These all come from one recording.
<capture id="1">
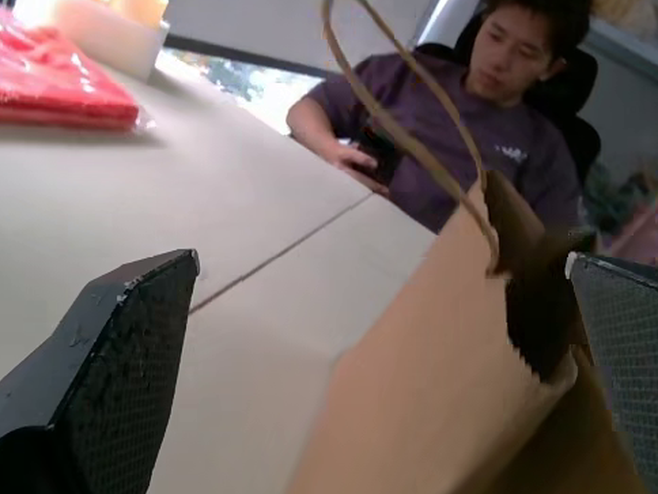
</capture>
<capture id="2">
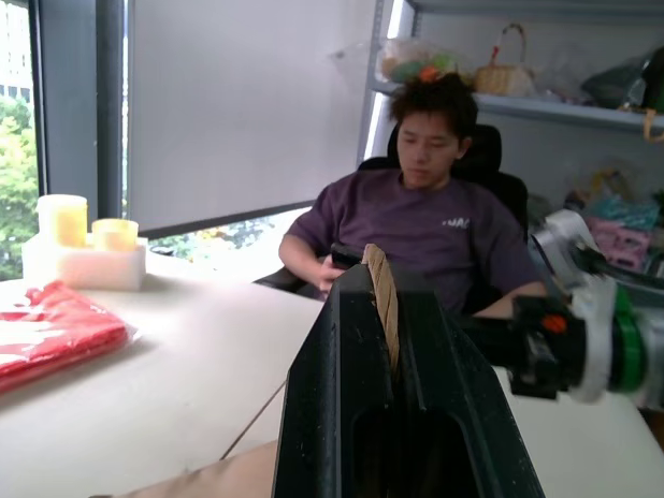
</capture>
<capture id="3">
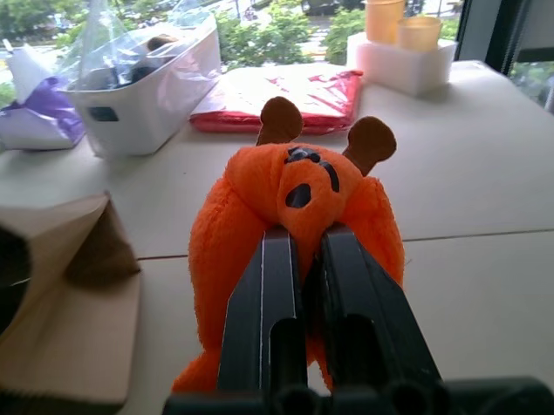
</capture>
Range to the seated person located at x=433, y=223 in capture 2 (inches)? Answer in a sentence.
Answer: The camera sees the seated person located at x=433, y=223 in capture 2 at a depth of 40.5 inches.
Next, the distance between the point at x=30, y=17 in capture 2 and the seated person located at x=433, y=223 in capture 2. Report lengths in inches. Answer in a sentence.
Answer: The Euclidean distance from the point at x=30, y=17 in capture 2 to the seated person located at x=433, y=223 in capture 2 measures 38.6 inches.
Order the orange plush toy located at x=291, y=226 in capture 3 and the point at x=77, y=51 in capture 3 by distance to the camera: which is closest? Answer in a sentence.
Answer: Of the orange plush toy located at x=291, y=226 in capture 3 and the point at x=77, y=51 in capture 3, the one in front from the camera's view is the orange plush toy located at x=291, y=226 in capture 3.
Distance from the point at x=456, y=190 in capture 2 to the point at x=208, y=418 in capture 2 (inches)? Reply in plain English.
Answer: Straight-line distance, the point at x=208, y=418 in capture 2 to the point at x=456, y=190 in capture 2: 34.1 inches.
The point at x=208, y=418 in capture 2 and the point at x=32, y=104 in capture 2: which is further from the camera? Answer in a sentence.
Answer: Between the point at x=32, y=104 in capture 2 and the point at x=208, y=418 in capture 2, the one that lies farther from the camera is the point at x=32, y=104 in capture 2.
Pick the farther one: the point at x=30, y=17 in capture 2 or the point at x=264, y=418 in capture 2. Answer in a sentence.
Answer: Of the two, the point at x=30, y=17 in capture 2 and the point at x=264, y=418 in capture 2, the farther is the point at x=30, y=17 in capture 2.
